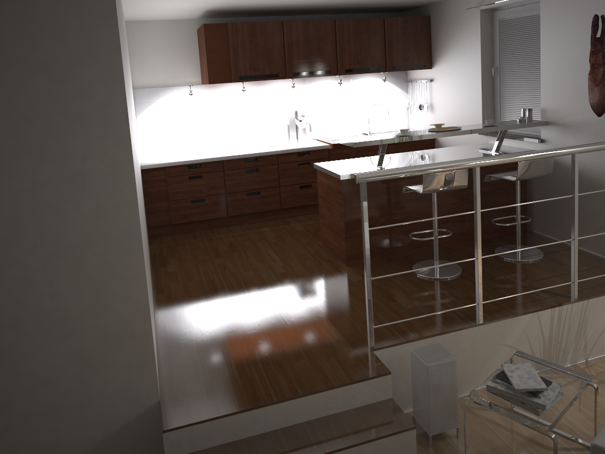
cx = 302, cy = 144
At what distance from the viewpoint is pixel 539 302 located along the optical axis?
3481mm

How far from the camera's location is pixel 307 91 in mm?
6518

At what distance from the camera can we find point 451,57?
592 cm

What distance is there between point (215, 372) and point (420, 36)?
460 centimetres

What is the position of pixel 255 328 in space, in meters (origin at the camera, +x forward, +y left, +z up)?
(3.38, 0.31, -1.21)

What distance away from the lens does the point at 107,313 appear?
256cm

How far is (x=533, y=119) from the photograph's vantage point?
16.3 feet

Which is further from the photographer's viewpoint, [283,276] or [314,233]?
[314,233]

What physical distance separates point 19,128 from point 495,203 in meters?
3.94

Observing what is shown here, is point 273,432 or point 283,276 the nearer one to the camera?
point 273,432

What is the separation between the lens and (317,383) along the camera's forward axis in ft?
8.98

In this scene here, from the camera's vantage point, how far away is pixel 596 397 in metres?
2.70

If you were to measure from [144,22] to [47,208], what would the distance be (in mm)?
3875

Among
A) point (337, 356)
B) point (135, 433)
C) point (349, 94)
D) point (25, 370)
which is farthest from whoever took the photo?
point (349, 94)

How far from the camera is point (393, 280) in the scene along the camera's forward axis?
13.1ft

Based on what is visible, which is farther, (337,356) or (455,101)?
(455,101)

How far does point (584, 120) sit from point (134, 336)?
3.73 m

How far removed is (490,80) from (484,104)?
0.26 metres

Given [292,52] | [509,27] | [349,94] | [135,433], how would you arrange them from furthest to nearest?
1. [349,94]
2. [292,52]
3. [509,27]
4. [135,433]

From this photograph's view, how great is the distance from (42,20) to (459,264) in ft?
11.4

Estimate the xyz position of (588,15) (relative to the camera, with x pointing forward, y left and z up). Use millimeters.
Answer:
(4089, -2258, 1020)

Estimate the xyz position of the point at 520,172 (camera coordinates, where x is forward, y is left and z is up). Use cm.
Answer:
(405, -171, -22)

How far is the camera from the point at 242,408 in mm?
2579
